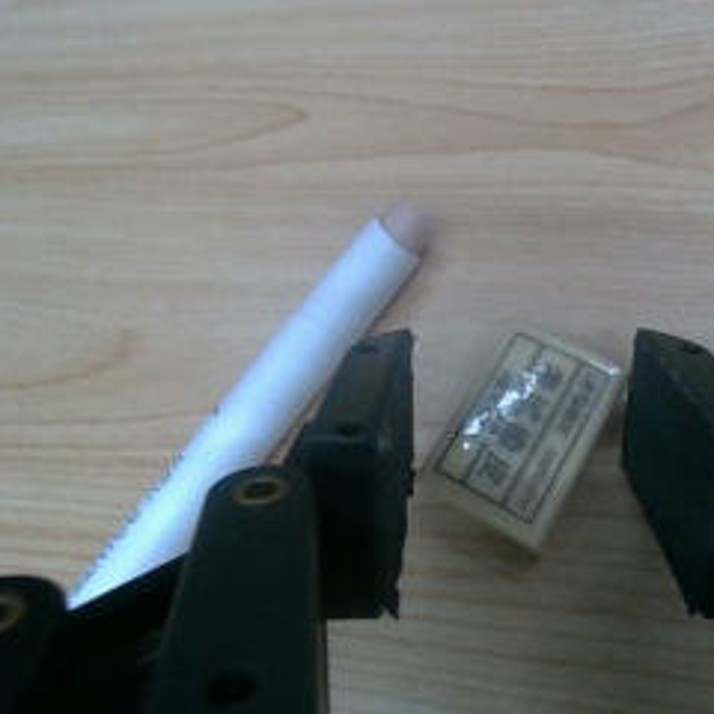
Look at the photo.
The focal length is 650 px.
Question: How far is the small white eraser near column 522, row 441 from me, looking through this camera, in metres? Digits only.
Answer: 0.103

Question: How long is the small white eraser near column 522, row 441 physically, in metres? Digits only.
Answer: 0.031

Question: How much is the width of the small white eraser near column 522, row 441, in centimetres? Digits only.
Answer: 2.0

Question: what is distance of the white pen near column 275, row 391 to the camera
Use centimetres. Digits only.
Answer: 11.7

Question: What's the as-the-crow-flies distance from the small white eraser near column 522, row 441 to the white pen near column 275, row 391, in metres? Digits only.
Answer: 0.046

